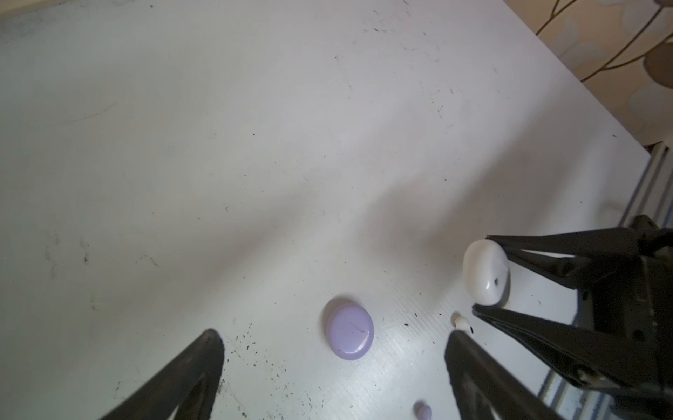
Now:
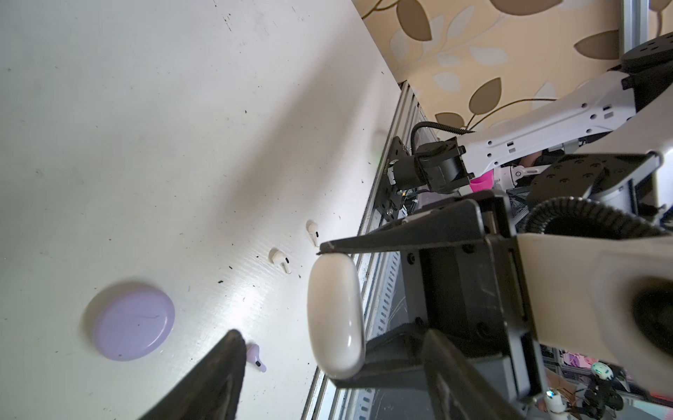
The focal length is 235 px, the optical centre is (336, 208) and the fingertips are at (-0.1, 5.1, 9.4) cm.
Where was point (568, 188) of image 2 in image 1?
out of view
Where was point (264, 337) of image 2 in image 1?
[437, 403]
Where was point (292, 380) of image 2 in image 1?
out of view
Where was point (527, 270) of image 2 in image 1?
out of view
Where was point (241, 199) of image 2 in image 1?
[431, 254]
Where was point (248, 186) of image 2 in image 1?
[438, 244]
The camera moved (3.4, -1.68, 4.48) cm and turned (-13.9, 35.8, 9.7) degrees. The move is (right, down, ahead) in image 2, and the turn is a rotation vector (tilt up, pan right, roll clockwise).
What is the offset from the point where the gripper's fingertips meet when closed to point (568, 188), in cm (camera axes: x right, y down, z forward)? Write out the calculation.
Match in image 1: out of view, so can't triangulate
Depth ≈ 19.7 cm
Right of the camera = (x − centre x) × depth ÷ focal length = (568 − 336) × 19.7 ÷ 235 = 19.4 cm
Down from the camera = (y − centre y) × depth ÷ focal length = (188 − 208) × 19.7 ÷ 235 = -1.7 cm
From the fingertips = (right, down, depth) − fingertips = (19.4, -1.7, 19.7) − (-0.1, 5.1, 9.4) = (19.5, -6.8, 10.3) cm
Between the fingers? no
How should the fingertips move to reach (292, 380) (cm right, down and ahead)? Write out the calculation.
Match in image 1: out of view, so can't triangulate
Depth ≈ 28.3 cm
Right of the camera ≈ -5.3 cm
Down from the camera ≈ 19.4 cm
From the fingertips = (right, down, depth) − fingertips = (-5.3, 19.4, 28.3) − (-0.1, 5.1, 9.4) = (-5.2, 14.3, 18.9) cm
Between the fingers? no
